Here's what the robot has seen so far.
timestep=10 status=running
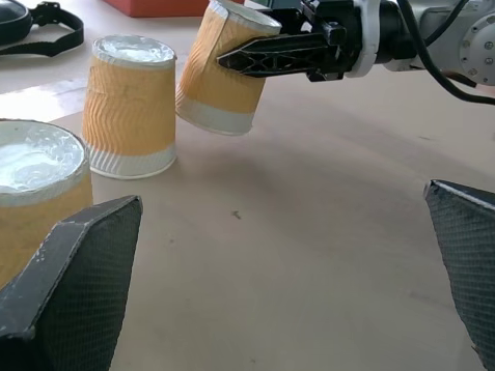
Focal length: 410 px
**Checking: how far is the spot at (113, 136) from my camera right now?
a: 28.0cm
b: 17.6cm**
a: 28.0cm

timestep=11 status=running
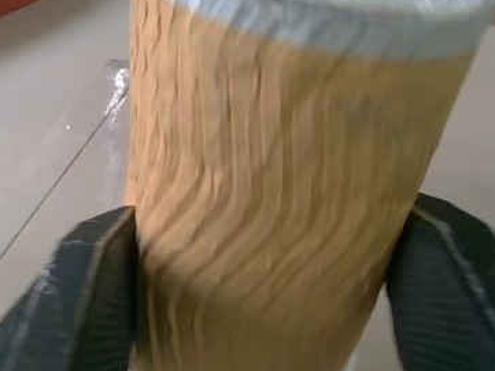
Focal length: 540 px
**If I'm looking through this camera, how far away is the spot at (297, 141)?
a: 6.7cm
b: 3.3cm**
a: 6.7cm

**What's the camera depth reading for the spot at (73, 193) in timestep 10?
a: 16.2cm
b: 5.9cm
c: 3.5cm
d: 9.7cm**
a: 16.2cm

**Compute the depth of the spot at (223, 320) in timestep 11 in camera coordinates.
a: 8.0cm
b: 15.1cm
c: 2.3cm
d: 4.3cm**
a: 8.0cm

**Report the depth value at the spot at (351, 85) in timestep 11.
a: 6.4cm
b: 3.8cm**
a: 6.4cm

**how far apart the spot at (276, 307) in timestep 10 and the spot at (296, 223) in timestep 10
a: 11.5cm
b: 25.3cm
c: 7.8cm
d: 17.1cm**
c: 7.8cm

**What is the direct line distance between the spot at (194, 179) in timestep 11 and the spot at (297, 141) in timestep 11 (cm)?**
1.5cm.

